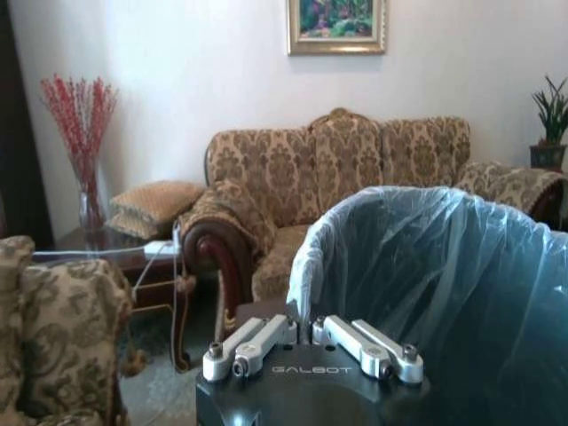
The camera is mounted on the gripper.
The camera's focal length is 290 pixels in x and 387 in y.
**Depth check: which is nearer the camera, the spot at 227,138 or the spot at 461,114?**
spot at 227,138

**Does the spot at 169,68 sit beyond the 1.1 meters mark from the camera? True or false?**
true

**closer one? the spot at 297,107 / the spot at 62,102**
spot at 62,102

